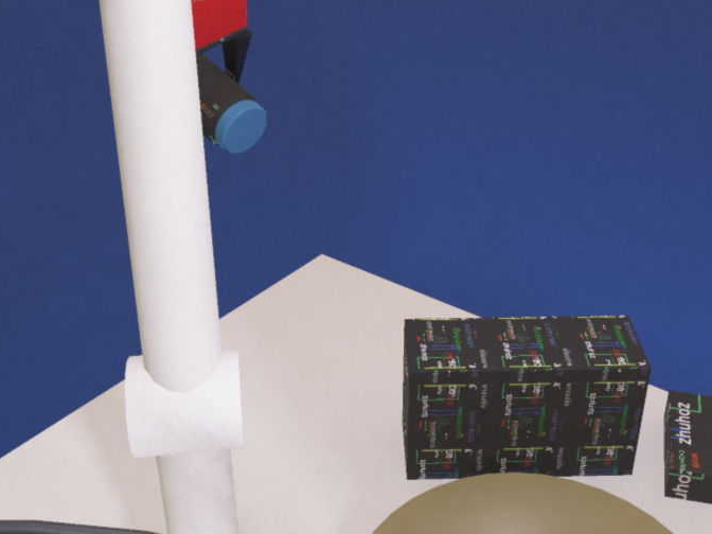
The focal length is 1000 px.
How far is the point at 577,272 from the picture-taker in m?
2.394

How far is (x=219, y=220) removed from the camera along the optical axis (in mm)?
2630

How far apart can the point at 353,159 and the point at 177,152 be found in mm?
2499

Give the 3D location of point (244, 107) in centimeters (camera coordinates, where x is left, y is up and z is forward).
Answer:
(10.8, 15.4, 97.1)

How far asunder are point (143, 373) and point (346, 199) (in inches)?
87.81

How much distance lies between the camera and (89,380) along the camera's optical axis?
2055 millimetres

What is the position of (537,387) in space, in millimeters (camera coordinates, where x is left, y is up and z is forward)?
(-121, -80, 667)

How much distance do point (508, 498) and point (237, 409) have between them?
0.247 metres

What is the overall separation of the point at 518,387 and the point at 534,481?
0.227 ft

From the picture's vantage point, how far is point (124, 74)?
44.7cm

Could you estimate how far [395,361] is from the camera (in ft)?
2.718

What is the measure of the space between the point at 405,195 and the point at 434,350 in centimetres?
208.5

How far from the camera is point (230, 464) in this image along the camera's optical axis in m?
0.550

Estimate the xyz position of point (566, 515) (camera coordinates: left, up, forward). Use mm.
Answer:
(-140, -165, 662)

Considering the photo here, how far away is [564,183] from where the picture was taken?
280.0cm

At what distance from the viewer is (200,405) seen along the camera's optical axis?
0.506m

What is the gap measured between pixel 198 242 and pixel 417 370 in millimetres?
225

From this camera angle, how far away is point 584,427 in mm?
685
